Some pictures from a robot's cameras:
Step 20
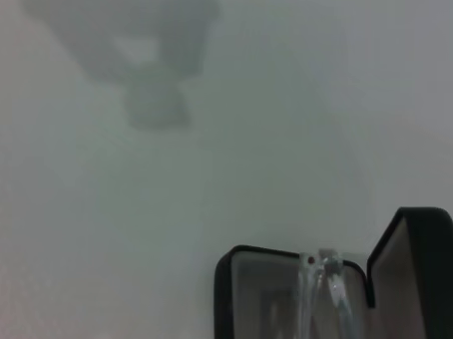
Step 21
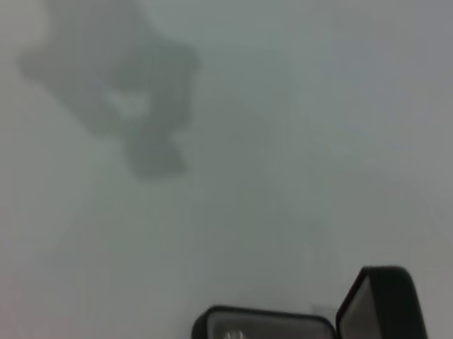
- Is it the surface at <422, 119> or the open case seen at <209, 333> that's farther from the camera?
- The surface at <422, 119>.
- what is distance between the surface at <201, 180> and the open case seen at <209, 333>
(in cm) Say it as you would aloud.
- Eight centimetres.
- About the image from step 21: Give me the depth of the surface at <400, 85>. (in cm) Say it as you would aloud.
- Forty-two centimetres.
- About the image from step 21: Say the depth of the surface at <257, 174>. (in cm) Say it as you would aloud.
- Thirty-two centimetres.
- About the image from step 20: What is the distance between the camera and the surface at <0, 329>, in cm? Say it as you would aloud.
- Twenty centimetres.
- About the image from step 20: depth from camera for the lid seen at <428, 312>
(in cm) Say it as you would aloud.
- Twenty centimetres.
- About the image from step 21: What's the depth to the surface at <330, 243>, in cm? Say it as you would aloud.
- Thirty-two centimetres.
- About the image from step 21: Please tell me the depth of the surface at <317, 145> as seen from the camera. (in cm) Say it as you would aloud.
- Thirty-five centimetres.
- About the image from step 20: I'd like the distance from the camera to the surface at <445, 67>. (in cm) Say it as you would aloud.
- Thirty-seven centimetres.
